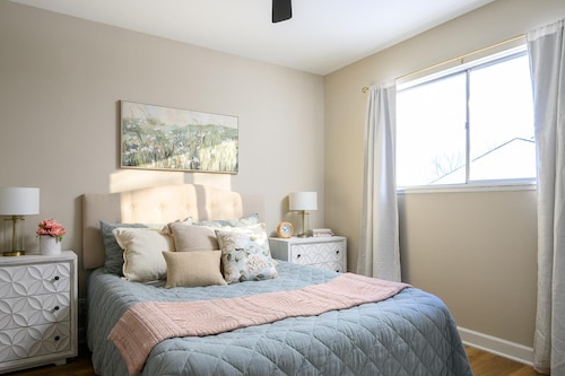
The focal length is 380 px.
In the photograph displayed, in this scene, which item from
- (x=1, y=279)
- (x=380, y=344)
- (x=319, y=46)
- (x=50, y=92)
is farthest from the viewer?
(x=319, y=46)

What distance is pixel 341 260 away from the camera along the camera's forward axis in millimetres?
3955

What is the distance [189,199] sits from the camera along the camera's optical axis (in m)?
3.33

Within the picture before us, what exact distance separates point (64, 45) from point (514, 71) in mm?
3376

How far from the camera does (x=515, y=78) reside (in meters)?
2.85

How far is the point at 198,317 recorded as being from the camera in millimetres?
1636

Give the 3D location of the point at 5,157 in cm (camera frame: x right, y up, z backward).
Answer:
(-201, 22, -267)

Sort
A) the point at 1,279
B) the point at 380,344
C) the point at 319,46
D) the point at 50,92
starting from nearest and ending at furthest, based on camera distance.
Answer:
the point at 380,344
the point at 1,279
the point at 50,92
the point at 319,46

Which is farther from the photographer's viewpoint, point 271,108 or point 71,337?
point 271,108

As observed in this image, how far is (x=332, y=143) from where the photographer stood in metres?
4.28

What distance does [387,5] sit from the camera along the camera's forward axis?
9.64 ft

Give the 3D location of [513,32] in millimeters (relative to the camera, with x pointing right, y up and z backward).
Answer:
(1614, 1086, -2788)

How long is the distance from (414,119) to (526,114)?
946 mm

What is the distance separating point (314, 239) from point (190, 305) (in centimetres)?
203

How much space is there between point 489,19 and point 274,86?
1964mm

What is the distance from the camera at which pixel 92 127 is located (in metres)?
3.01

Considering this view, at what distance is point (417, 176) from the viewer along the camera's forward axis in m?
3.50

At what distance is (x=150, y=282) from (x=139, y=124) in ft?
4.61

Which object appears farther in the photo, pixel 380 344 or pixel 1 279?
pixel 1 279

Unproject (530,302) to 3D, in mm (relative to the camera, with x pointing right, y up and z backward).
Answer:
(1698, -787, -2631)

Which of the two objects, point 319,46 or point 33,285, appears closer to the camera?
point 33,285

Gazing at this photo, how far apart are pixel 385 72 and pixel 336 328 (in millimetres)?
2808

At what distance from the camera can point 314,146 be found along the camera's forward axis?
4317mm
